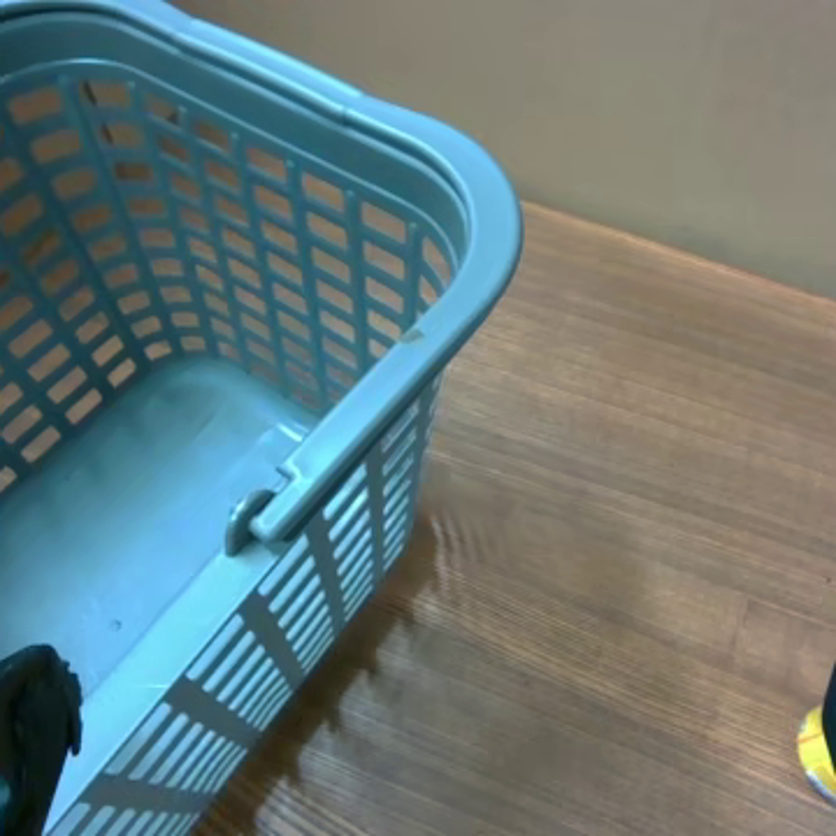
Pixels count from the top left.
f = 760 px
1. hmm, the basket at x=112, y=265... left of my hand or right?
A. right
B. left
B.
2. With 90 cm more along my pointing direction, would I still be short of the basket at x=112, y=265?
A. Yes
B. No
B.
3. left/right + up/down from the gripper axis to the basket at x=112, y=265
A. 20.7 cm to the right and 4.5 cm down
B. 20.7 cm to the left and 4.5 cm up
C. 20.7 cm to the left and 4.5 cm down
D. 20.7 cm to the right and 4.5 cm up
C.
